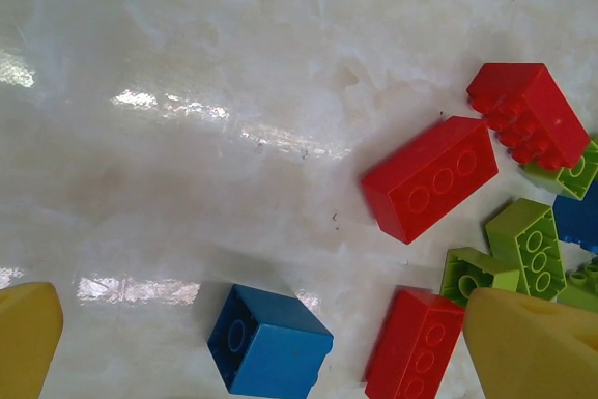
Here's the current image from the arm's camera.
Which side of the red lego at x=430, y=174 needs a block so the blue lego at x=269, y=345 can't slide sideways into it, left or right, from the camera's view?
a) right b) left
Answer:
b
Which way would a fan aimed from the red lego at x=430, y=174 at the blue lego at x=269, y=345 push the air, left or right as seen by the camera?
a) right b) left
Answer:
b
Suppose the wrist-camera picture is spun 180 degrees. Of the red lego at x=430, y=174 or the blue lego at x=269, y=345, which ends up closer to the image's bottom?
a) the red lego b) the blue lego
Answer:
a
